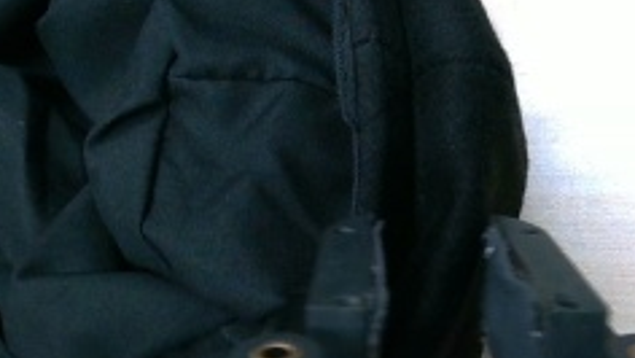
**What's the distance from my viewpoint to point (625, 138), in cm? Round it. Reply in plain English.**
Measured from the camera, point (625, 138) is 16 centimetres away.

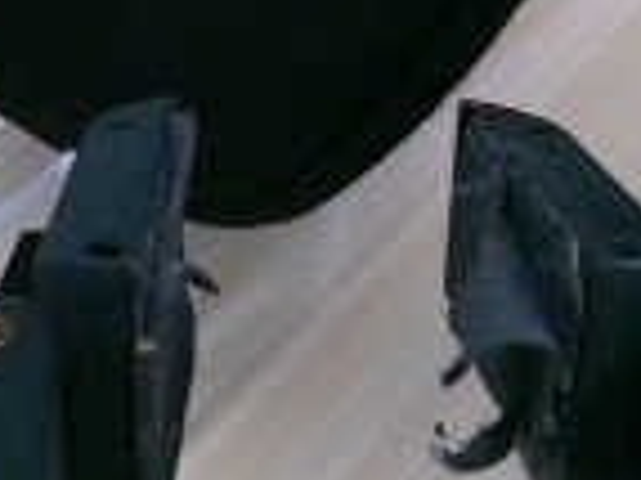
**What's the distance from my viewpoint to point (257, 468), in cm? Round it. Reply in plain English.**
Measured from the camera, point (257, 468) is 21 centimetres away.

